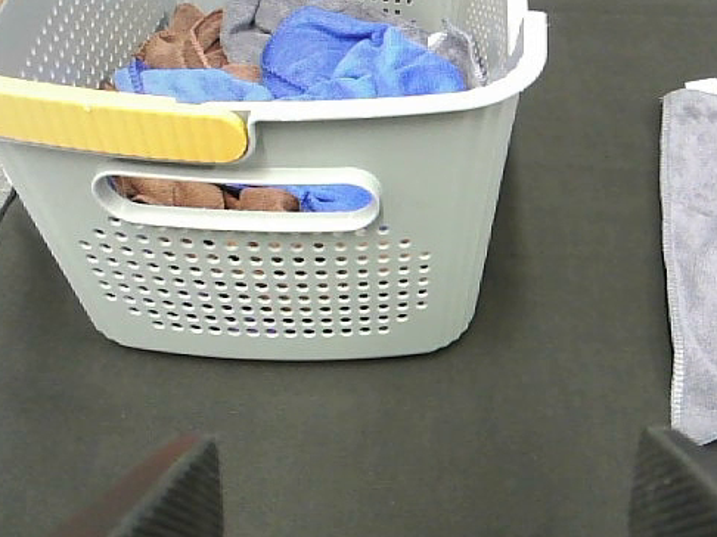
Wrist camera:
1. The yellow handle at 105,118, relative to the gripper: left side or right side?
left
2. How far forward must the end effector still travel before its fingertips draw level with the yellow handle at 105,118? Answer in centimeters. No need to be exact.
18
